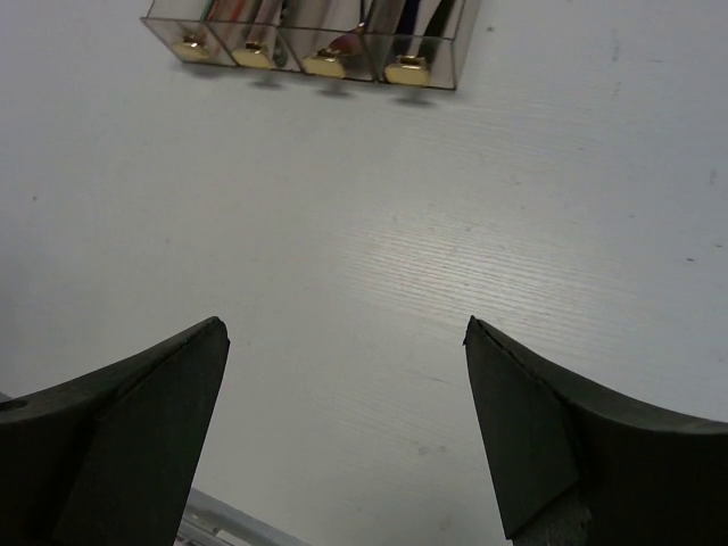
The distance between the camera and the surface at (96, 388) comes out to 8.6 cm.
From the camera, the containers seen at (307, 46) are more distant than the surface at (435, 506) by 7.0 cm.
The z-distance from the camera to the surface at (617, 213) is 35.0 cm.
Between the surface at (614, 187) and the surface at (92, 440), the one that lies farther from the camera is the surface at (614, 187).
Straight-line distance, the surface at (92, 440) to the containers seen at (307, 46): 40.9 cm.
